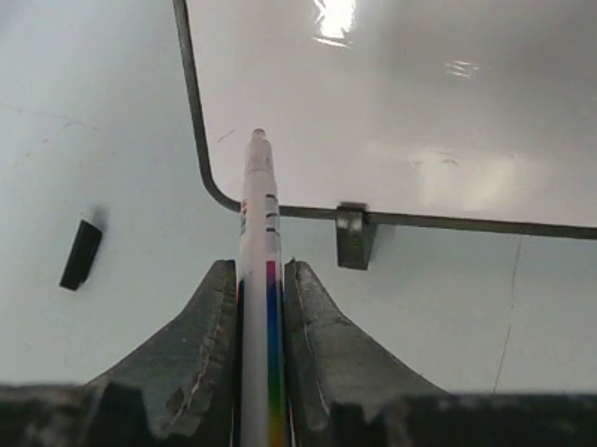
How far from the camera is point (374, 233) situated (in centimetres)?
33.1

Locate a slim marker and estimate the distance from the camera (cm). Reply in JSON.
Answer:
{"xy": [261, 274], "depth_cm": 13.4}

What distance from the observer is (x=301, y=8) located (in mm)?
275

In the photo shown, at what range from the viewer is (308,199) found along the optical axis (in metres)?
0.328

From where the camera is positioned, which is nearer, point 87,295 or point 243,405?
point 243,405

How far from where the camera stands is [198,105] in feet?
0.996

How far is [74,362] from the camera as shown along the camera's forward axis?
363 millimetres

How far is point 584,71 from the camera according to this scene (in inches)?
9.72

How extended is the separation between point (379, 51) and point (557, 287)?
133 millimetres

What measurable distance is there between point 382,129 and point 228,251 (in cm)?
11.5

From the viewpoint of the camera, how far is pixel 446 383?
0.980 ft

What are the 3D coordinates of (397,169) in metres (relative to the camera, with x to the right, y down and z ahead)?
(0.045, -0.025, 0.299)

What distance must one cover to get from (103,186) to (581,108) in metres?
0.272

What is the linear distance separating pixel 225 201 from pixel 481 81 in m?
0.137

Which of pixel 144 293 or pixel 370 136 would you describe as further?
pixel 144 293

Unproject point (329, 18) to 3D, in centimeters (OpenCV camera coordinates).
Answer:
(1.3, -8.8, 27.3)

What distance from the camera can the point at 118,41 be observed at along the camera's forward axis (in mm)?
430

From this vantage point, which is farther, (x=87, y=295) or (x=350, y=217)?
(x=87, y=295)
